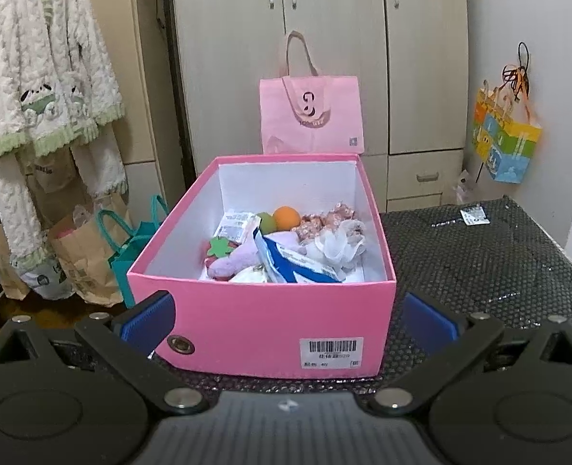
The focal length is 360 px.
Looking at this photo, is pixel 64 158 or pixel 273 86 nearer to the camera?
pixel 273 86

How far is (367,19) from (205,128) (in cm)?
66.8

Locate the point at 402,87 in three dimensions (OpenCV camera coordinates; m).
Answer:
(0.417, -0.509, 1.151)

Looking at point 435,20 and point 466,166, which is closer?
point 435,20

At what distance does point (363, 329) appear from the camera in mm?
255

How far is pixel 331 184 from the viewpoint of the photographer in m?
0.496

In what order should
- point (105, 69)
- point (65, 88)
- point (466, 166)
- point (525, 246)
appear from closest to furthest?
point (525, 246)
point (65, 88)
point (105, 69)
point (466, 166)

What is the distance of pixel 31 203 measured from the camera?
83.9 cm

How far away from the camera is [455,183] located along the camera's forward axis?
4.395ft

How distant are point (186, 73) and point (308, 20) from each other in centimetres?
43.5

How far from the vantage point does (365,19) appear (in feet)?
3.356

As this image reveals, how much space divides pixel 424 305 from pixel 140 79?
1.301 metres

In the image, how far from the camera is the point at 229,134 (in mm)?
1167

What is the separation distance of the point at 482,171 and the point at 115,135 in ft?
4.632

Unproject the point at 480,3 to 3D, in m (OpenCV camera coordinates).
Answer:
(0.724, -0.833, 0.976)

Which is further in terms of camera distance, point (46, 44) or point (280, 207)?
point (46, 44)

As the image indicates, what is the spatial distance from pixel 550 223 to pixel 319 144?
74.5cm

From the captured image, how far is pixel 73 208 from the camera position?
129.6cm

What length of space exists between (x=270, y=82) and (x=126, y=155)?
2.084 ft

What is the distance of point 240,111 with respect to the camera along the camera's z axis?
1.133 metres

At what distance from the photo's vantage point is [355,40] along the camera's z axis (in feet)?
3.458

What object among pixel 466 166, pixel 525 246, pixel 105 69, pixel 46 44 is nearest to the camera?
pixel 525 246

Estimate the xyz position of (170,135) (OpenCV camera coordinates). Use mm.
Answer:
(-475, -391, 1374)
